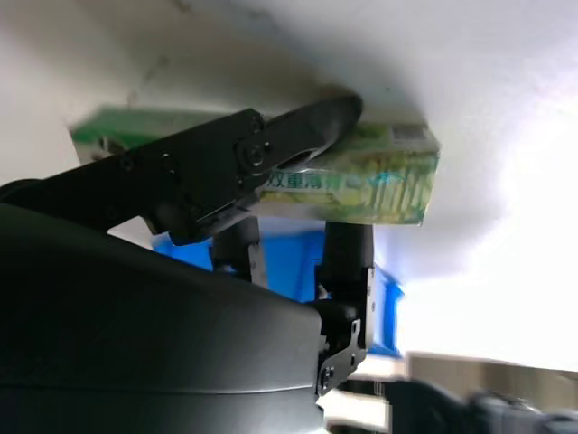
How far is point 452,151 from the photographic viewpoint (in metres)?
0.18

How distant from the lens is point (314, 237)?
27.6 cm
